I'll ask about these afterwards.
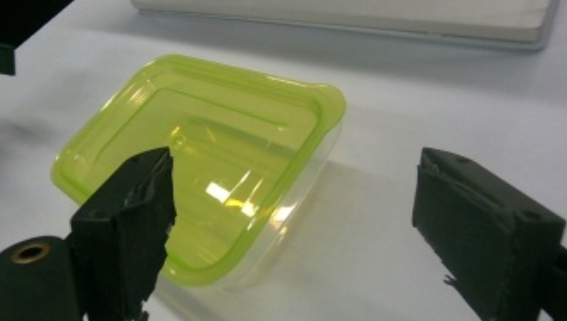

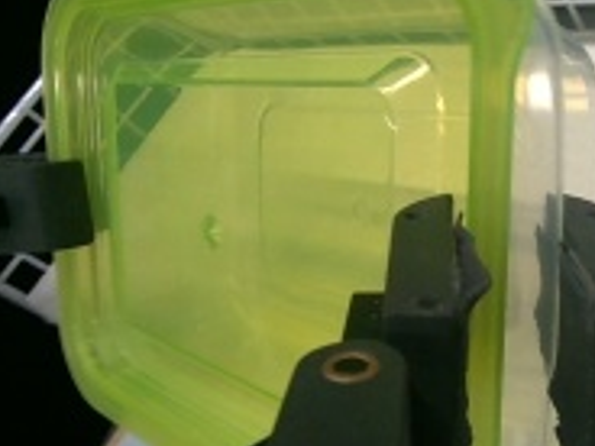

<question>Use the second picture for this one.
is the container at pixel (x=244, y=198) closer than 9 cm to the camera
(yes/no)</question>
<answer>no</answer>
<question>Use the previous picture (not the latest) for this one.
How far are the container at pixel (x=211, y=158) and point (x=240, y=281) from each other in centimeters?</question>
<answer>Point (x=240, y=281) lies at a distance from the container at pixel (x=211, y=158) of about 8.4 cm.</answer>
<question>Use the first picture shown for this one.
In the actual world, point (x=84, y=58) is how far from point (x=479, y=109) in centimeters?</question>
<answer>Between point (x=84, y=58) and point (x=479, y=109), the distance is 38.5 cm.</answer>
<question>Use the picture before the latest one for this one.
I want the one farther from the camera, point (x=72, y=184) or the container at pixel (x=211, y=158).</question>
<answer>Between point (x=72, y=184) and the container at pixel (x=211, y=158), the greater distance from the camera belongs to the container at pixel (x=211, y=158).</answer>
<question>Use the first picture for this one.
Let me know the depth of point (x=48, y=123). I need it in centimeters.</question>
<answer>From the lens, point (x=48, y=123) is about 33.9 cm away.</answer>
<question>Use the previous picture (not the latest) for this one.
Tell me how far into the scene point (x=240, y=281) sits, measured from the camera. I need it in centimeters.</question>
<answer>From where the picture was taken, point (x=240, y=281) is about 19.5 cm away.</answer>
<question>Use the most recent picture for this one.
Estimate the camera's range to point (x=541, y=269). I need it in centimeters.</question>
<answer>The picture puts point (x=541, y=269) at a depth of 8.9 cm.</answer>
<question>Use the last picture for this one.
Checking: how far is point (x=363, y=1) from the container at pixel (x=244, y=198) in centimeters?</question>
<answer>The estimated distance from the container at pixel (x=244, y=198) to point (x=363, y=1) is 6.5 cm.</answer>
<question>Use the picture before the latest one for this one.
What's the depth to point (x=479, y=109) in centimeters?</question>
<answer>The estimated depth of point (x=479, y=109) from the camera is 21.1 cm.</answer>
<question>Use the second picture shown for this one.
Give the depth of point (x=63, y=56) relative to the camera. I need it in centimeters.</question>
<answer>From the lens, point (x=63, y=56) is about 19.8 cm away.</answer>
